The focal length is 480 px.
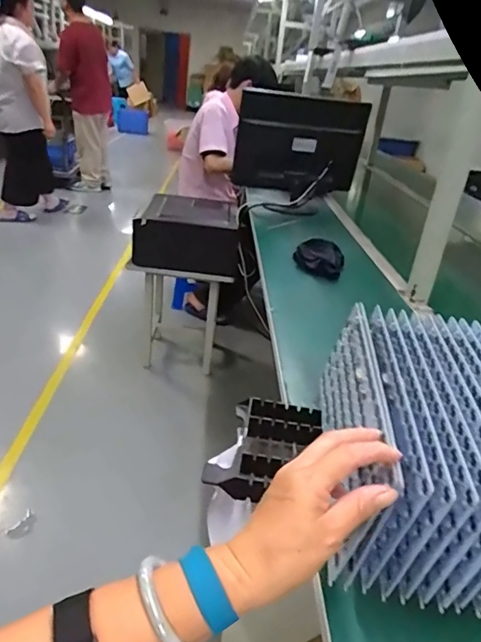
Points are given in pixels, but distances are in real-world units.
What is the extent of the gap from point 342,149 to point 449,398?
137.2cm

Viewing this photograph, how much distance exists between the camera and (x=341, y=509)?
32.9cm

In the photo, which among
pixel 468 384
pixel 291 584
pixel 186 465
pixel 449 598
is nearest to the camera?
pixel 291 584

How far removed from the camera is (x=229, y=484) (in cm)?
49.3

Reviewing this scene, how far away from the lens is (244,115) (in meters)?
1.502

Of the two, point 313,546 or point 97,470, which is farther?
point 97,470

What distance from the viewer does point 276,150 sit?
163.1 centimetres

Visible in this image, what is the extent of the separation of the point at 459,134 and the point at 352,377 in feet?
2.017

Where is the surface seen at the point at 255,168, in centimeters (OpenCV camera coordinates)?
(5.2, -53.7, 169.6)

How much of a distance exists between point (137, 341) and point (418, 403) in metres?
1.706

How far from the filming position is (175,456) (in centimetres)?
179.8

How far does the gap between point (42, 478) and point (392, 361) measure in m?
1.521

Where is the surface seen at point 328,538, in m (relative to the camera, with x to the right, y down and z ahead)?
(0.058, 0.144, 0.319)

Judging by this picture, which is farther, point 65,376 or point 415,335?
point 65,376

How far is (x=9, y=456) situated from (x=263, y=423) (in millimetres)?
1322

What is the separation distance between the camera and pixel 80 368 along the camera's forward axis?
1.935 metres

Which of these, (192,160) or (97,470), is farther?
(192,160)

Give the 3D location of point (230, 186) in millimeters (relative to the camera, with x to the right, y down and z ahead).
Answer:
(-49, -660, 2361)

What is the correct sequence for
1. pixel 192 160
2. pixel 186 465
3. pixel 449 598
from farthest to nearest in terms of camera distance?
pixel 192 160, pixel 186 465, pixel 449 598

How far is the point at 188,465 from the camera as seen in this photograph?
1.782 metres

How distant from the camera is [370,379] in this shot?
46.6 cm

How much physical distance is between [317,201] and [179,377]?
2.959 feet

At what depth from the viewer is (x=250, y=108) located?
149.5 cm
